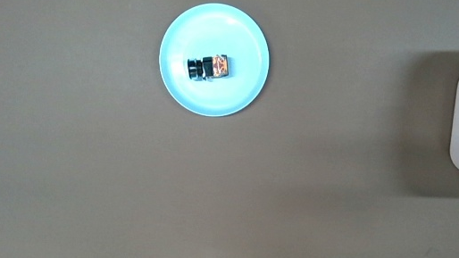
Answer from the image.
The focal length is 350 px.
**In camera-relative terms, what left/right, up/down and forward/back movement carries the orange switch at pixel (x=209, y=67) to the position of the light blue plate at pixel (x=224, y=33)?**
right: 0.025 metres, up: 0.059 metres and forward: 0.006 metres

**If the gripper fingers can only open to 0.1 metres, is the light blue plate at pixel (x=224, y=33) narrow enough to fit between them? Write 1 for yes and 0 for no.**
0

